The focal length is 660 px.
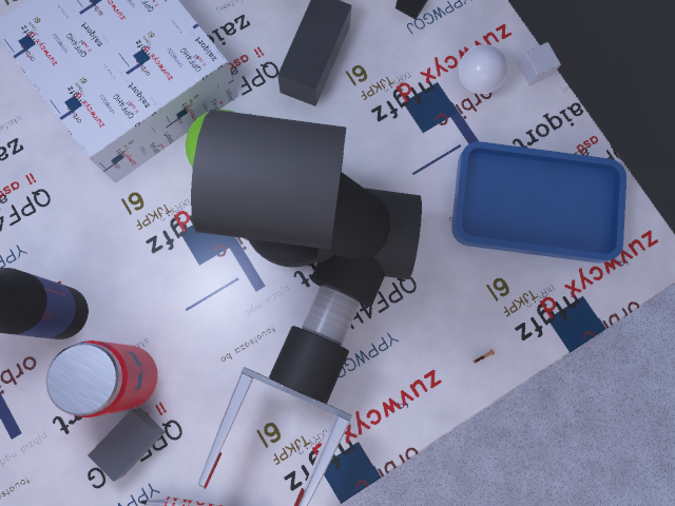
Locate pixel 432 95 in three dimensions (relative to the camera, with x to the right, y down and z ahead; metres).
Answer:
(0.116, -0.191, 0.795)

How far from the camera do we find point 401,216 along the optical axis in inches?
25.27

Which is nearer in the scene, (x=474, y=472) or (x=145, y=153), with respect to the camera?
(x=145, y=153)

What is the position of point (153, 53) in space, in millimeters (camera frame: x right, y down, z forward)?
(-195, -211, 695)

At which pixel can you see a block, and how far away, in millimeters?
(126,444), 678 millimeters

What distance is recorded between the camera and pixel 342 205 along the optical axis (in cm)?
51.6

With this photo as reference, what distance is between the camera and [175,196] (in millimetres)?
764

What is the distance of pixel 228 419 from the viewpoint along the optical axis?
62.7 centimetres

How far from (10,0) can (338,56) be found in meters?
0.405

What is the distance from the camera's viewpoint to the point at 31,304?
0.595 m

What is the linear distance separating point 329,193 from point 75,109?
382 mm

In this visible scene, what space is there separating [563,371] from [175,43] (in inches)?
40.54

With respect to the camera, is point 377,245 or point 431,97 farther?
point 431,97

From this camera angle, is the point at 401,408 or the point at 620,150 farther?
the point at 620,150

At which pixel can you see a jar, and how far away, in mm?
(100, 378), 586 mm

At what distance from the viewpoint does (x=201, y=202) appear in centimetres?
43.8

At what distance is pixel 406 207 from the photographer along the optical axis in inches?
25.56

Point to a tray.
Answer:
(539, 202)

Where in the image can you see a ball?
[482, 69]

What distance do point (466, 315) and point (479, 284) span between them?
0.040 m

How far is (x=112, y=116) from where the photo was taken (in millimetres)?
681
